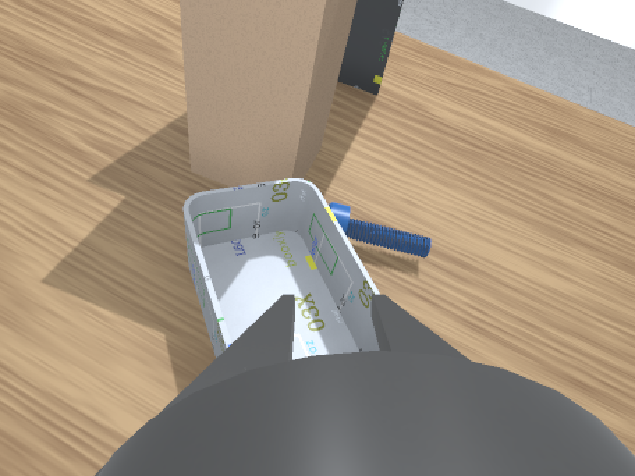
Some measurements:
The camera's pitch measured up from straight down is 42 deg.
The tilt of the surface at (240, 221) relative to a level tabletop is 90 deg.
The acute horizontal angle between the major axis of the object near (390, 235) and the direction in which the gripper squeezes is 10 deg.
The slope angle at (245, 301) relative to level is 0 deg.
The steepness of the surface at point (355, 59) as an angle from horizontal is 59 deg.
